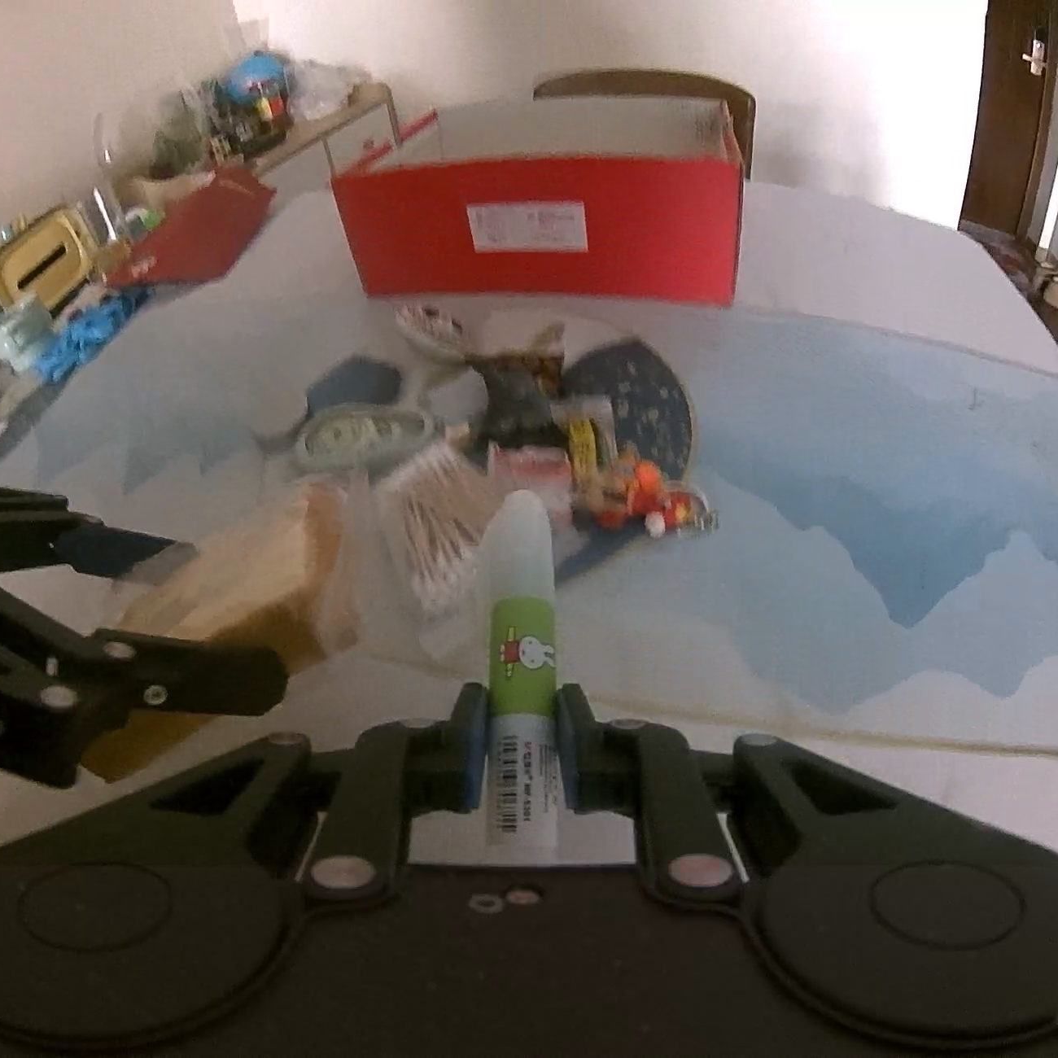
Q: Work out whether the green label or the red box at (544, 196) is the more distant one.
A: The red box
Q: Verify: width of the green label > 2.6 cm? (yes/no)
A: No
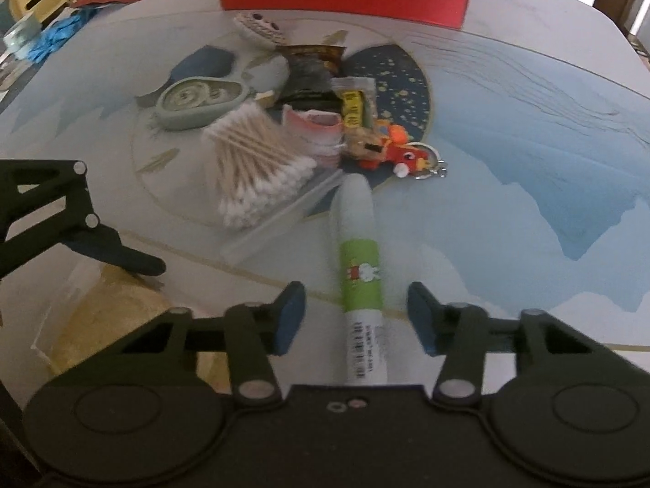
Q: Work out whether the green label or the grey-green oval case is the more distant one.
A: The grey-green oval case
